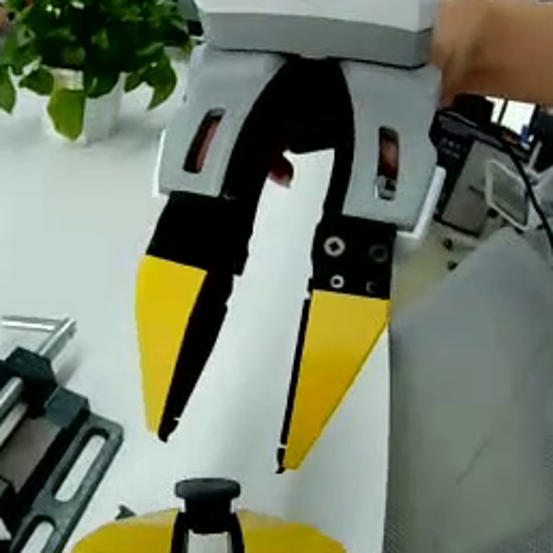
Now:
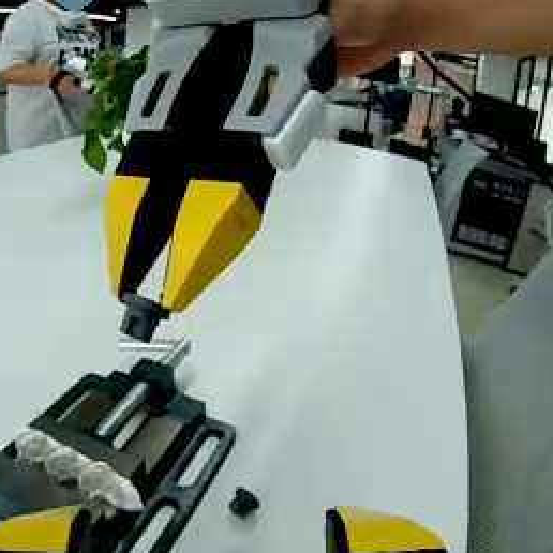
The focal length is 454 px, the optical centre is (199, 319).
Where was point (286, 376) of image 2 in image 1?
hidden
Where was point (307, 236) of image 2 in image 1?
hidden
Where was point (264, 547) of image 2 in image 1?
out of view
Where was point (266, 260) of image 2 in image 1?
hidden
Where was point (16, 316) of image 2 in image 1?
out of view
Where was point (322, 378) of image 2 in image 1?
[228, 361]
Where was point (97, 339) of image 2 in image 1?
out of view
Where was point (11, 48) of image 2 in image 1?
out of view
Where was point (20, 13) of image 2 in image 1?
out of view
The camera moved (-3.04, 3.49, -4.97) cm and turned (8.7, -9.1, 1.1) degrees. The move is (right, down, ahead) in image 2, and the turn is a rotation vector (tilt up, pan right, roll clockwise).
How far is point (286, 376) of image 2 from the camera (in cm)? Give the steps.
Same point in image 1: hidden, so can't triangulate
Depth: about 40.7 cm
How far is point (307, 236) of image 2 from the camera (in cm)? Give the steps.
Same point in image 1: hidden, so can't triangulate
Depth: about 73.1 cm
